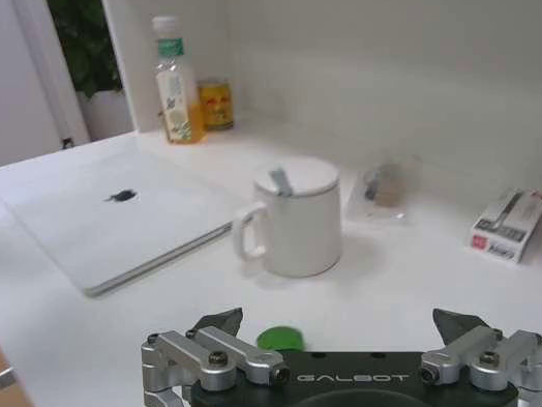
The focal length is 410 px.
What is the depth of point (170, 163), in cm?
63.6
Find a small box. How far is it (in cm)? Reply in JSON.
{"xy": [506, 224], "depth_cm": 45.7}
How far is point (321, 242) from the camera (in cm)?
40.2
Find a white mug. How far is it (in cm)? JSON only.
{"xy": [298, 214], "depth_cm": 37.8}
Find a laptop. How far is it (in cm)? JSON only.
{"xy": [118, 214], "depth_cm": 50.2}
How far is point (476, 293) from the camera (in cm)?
39.5
